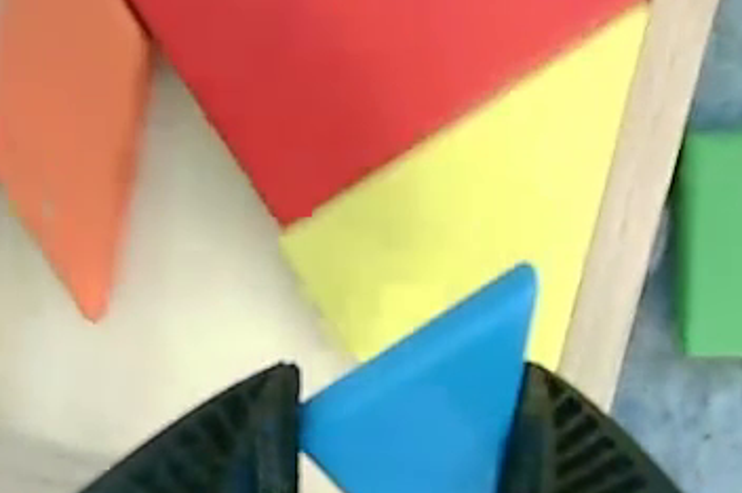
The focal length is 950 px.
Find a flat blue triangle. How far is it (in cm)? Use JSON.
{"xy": [426, 430], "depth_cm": 11.3}
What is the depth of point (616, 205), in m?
0.152
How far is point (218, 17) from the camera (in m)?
0.151
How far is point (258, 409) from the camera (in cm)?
10.9
